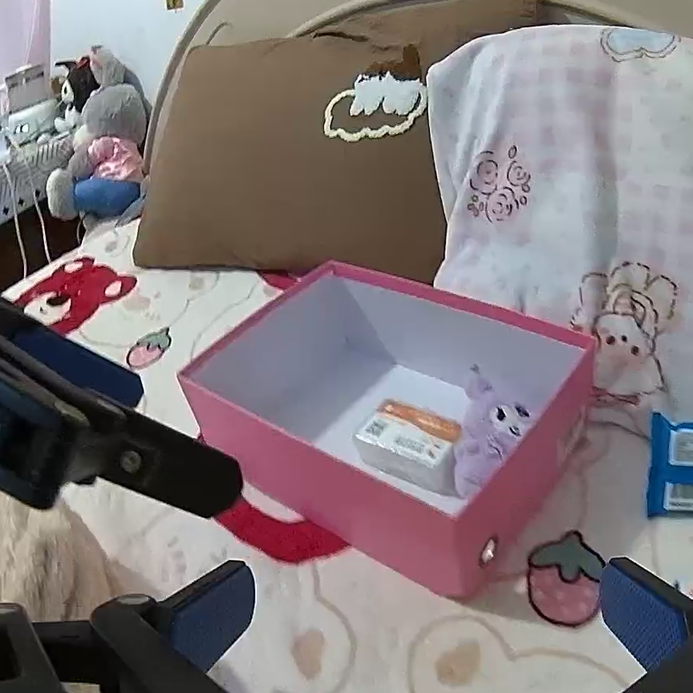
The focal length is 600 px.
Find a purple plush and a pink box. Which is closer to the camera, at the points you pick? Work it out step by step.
Purple plush: at (498, 421), depth ≈ 48.5 cm
Pink box: at (284, 392), depth ≈ 59.5 cm
Comparison: 48.5 < 59.5
Answer: purple plush
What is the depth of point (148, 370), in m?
0.672
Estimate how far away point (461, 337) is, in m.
0.541
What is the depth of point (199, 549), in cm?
46.8
